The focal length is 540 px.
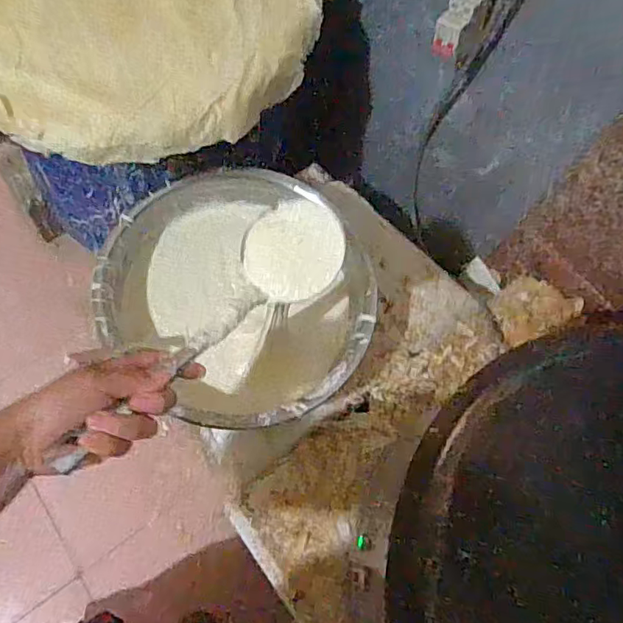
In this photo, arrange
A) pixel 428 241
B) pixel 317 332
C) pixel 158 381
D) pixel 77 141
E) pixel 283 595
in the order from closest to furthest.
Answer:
pixel 158 381
pixel 77 141
pixel 283 595
pixel 317 332
pixel 428 241

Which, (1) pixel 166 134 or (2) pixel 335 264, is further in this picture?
(1) pixel 166 134

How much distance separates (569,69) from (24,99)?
0.709 meters

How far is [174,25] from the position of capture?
71.7 cm

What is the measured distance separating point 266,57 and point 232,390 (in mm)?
466

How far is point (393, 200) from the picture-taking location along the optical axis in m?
1.139

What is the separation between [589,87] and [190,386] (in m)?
0.666

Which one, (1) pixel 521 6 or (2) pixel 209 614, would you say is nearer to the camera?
(1) pixel 521 6

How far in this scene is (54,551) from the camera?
117.4cm

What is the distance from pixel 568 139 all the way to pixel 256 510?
2.182ft

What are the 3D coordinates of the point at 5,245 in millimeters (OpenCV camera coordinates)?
(-879, -189, 1448)

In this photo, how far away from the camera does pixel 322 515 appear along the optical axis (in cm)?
76.8

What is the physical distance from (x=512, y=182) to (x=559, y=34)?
0.825 feet

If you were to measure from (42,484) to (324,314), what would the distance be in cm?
81.4

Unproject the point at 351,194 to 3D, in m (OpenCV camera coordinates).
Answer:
(0.069, -0.212, 0.968)

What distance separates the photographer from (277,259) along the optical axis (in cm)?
56.0

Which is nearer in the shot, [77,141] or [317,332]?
[77,141]

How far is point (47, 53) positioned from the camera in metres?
0.682

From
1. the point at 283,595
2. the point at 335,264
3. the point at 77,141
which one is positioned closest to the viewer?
the point at 335,264

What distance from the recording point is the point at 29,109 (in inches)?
25.75

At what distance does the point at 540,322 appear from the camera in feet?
2.956

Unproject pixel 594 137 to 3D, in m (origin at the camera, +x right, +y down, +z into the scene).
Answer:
(0.367, -0.230, 0.735)

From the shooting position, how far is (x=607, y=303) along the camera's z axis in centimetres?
86.9
